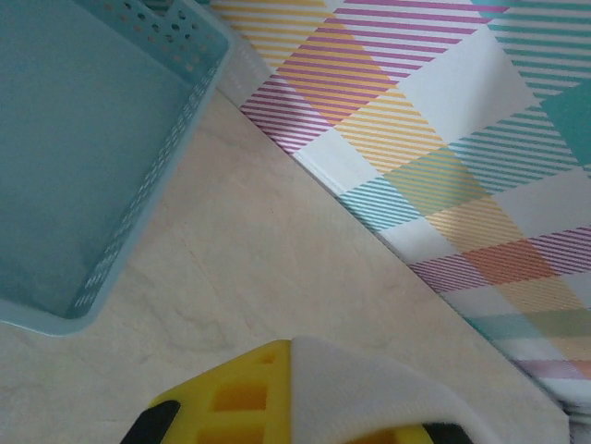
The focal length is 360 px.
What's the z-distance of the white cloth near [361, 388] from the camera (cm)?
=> The camera is separated from the white cloth near [361, 388] by 6.7 cm.
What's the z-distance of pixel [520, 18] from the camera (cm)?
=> The camera is separated from pixel [520, 18] by 26.8 cm.
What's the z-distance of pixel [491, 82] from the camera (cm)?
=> The camera is separated from pixel [491, 82] by 31.1 cm.
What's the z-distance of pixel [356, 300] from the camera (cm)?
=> The camera is separated from pixel [356, 300] by 47.2 cm.
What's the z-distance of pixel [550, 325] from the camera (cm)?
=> The camera is separated from pixel [550, 325] by 56.7 cm.
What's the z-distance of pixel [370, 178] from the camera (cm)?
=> The camera is separated from pixel [370, 178] by 45.3 cm.
